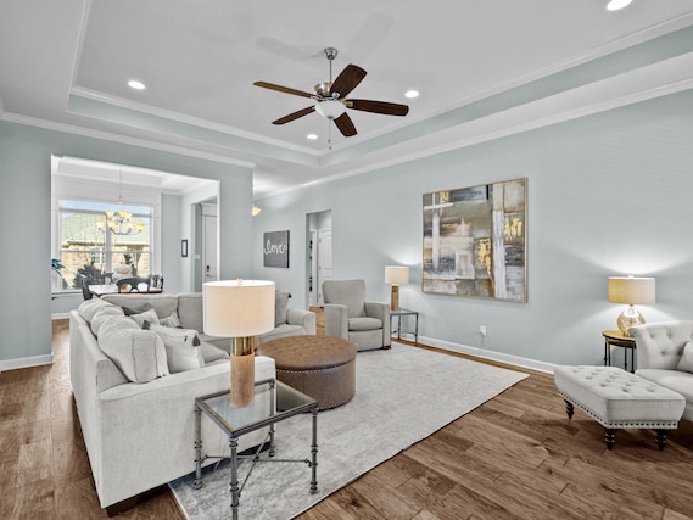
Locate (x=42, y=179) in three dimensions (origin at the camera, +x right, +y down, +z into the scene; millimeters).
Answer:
(-3462, -915, 4133)

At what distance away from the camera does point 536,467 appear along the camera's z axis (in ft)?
7.11

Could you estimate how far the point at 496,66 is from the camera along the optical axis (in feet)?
10.7

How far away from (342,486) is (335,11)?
3.10m

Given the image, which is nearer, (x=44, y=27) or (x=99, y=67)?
(x=44, y=27)

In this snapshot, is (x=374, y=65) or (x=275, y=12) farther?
(x=374, y=65)

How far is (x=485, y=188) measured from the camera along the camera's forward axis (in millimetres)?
4445

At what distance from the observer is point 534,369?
404 cm

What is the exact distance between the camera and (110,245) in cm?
812

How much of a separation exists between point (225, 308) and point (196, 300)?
257 centimetres

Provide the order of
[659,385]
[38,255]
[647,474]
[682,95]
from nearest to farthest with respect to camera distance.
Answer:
[647,474], [659,385], [682,95], [38,255]

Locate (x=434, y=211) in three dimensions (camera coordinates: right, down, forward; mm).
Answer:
(1252, -692, 5027)

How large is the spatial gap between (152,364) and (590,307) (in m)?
3.95

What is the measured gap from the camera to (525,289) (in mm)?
4108

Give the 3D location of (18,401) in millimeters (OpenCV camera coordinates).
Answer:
(-2838, 1226, 3153)

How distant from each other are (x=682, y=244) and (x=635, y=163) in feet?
2.79

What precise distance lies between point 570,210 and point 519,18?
2.06 m

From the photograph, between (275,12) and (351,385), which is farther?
(351,385)

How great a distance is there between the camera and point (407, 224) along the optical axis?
17.8 ft

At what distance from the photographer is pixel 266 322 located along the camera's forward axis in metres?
1.80

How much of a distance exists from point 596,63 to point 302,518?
4.03 m

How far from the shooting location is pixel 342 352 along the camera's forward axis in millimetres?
3132

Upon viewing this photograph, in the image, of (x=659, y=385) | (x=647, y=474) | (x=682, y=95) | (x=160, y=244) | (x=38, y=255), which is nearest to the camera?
(x=647, y=474)
